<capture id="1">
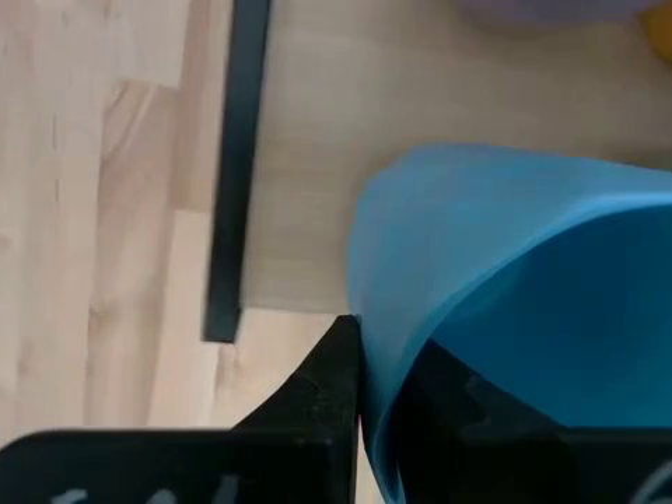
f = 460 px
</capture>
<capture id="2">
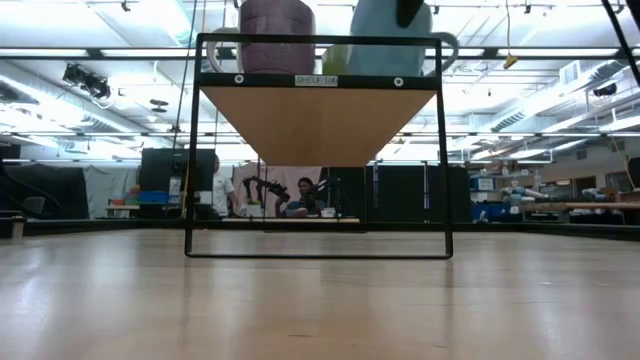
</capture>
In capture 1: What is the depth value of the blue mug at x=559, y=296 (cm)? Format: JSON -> {"value_cm": 14.0}
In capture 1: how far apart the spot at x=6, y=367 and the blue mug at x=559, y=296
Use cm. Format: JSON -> {"value_cm": 35.5}
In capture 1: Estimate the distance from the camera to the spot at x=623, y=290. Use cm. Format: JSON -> {"value_cm": 12.7}
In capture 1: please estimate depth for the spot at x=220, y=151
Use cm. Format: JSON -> {"value_cm": 13.4}
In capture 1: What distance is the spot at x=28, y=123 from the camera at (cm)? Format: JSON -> {"value_cm": 28.7}
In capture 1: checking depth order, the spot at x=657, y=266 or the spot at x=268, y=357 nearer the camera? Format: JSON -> {"value": "spot at x=657, y=266"}
